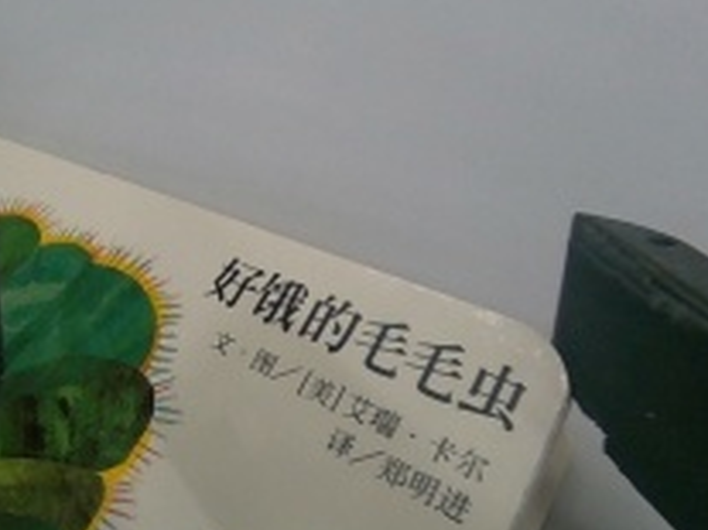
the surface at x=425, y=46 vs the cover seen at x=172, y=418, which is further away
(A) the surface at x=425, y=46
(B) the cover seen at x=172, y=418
(A) the surface at x=425, y=46
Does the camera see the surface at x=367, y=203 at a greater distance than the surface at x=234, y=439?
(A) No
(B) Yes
(B) Yes
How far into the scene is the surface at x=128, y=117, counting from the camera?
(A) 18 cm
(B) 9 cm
(A) 18 cm
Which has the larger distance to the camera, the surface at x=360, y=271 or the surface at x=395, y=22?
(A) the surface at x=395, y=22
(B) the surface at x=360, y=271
(A) the surface at x=395, y=22
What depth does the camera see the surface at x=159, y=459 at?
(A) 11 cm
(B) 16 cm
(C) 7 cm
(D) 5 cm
(A) 11 cm
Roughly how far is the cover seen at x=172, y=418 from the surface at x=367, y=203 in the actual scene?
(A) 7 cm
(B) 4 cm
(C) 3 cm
(A) 7 cm
